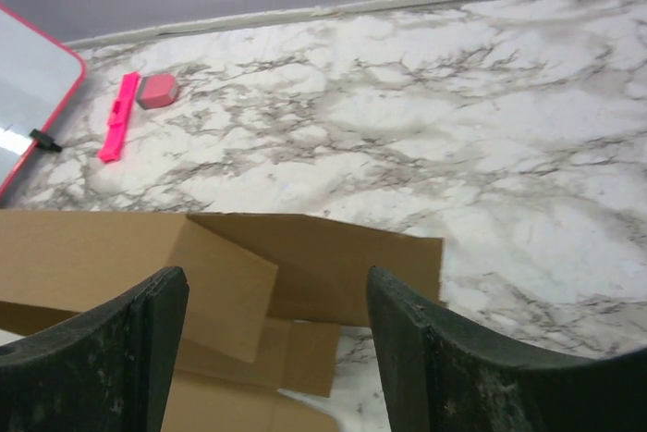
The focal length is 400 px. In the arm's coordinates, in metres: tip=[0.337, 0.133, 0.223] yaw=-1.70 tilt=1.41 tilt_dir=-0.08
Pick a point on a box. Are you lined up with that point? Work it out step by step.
Box: pixel (13, 268)
Where the gripper would land, going straight down: (360, 373)
Offset right in the image ≈ -0.167 m
Offset up in the image ≈ 0.034 m
Image right, in the arm's axes = (cos(yaw), sin(yaw)) = (cos(-1.70), sin(-1.70)) = (-0.129, -0.992)
Image up, in the arm's axes = (-sin(yaw), cos(yaw)) = (0.992, -0.129)
Move = offset right · image right + offset up · image up = -0.167 · (-0.129, -0.992) + 0.034 · (0.992, -0.129) = (0.055, 0.161) m
New position = tip + move = (0.337, 0.133) + (0.055, 0.161) = (0.392, 0.294) m
Distance to move = √(0.055² + 0.161²) = 0.170 m
Lined up (within 0.02 m)? 0.170 ≥ 0.02, so no
